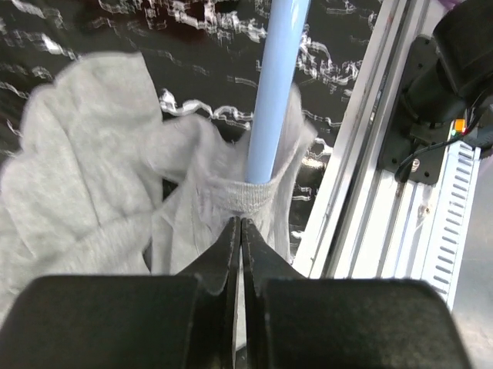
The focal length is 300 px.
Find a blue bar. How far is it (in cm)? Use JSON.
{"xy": [288, 13], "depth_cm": 9.5}
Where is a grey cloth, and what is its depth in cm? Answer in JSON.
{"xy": [82, 207], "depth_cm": 28.1}
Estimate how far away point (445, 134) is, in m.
0.351
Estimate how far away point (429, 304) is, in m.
0.032
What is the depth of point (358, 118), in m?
0.363
